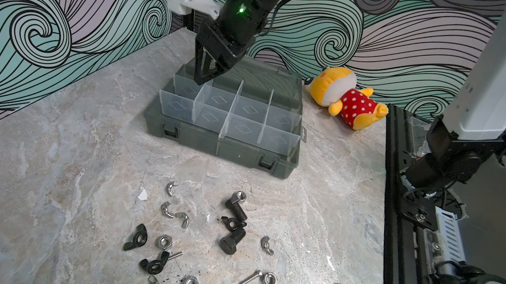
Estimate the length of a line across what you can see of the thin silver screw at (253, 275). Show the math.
Actual span ≈ 3.5 cm
Opposite edges: (239, 282), (262, 272)
Span in pixels = √((262 - 239)² + (282 - 272)²) = 25 px
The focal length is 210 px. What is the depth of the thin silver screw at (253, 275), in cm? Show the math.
Depth = focal length · actual span / span in pixels = 210 · 3.5 / 25 = 29.4 cm
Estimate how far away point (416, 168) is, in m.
0.414
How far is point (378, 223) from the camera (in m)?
0.387
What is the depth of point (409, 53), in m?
0.562
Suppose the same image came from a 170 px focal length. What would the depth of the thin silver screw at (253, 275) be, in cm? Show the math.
Depth = focal length · actual span / span in pixels = 170 · 3.5 / 25 = 23.8 cm
